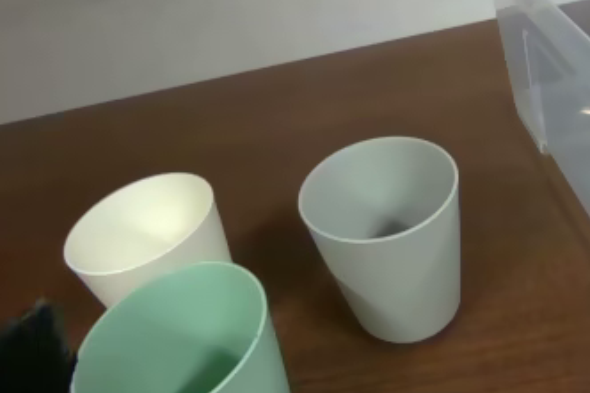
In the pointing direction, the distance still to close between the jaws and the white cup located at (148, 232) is 20.1 cm.
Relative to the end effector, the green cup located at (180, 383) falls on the left.
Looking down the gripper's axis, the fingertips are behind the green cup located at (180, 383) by 11.7 cm.
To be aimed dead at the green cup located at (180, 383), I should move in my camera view down.
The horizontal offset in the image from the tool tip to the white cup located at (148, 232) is 11.6 cm to the left.
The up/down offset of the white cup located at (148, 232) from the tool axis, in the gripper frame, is 12.9 cm down.
